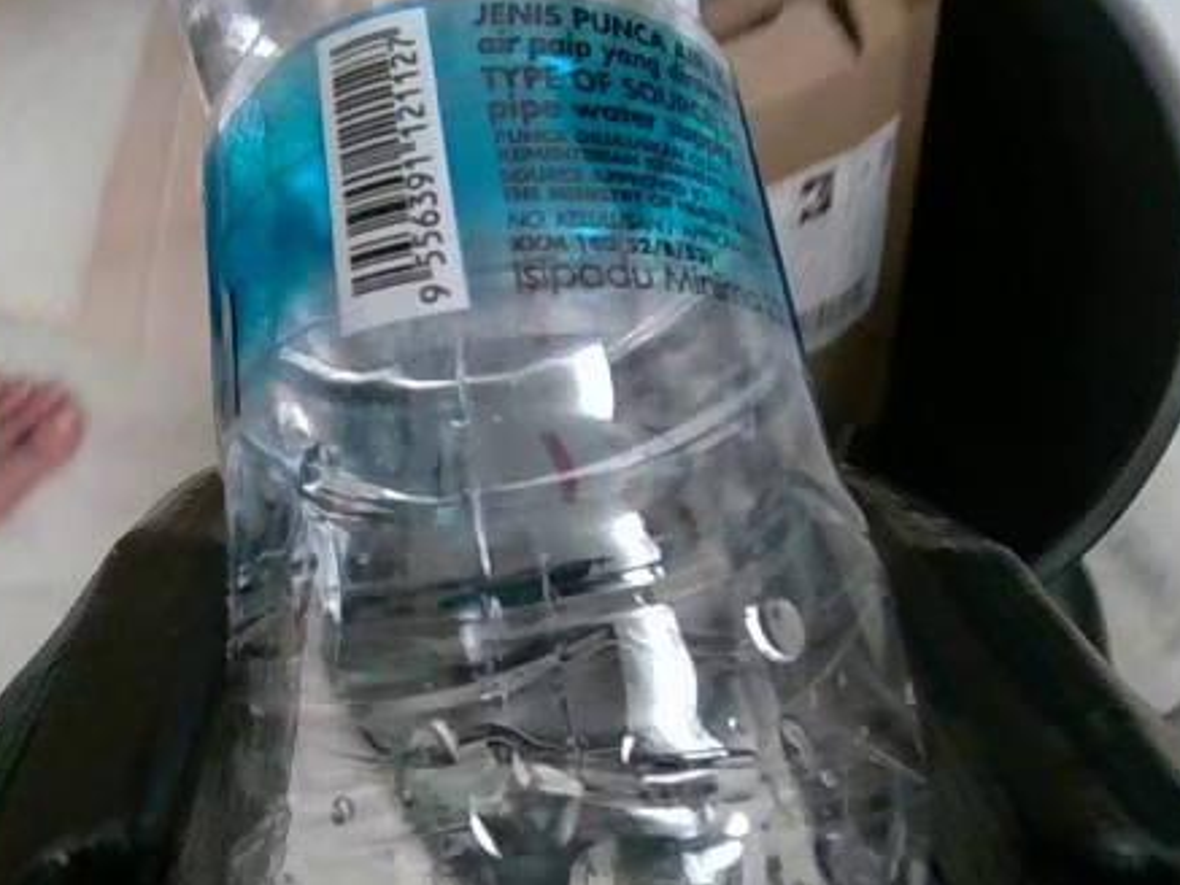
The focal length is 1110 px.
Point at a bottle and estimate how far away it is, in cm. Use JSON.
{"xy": [579, 773], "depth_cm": 7.2}
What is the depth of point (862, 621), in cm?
7.3
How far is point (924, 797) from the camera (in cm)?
6.9
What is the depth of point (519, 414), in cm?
7.5
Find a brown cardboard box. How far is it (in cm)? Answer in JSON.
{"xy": [824, 33], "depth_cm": 38.3}
